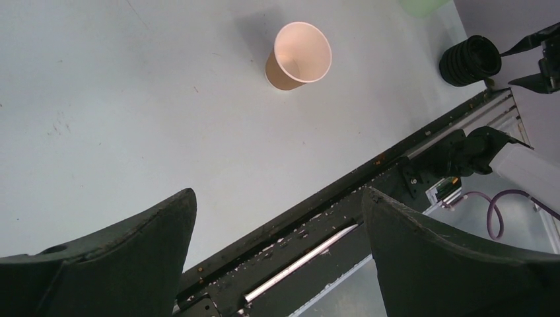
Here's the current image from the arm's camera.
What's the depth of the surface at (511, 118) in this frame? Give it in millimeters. Its depth is about 698 mm.
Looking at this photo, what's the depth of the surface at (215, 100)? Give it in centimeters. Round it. Estimated at 44 cm.
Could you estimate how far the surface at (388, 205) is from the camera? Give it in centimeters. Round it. Its depth is about 11 cm.
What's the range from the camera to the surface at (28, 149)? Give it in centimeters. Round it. The surface at (28, 149) sits about 36 cm away.
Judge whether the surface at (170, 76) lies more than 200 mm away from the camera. yes
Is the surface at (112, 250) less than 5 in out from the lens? yes
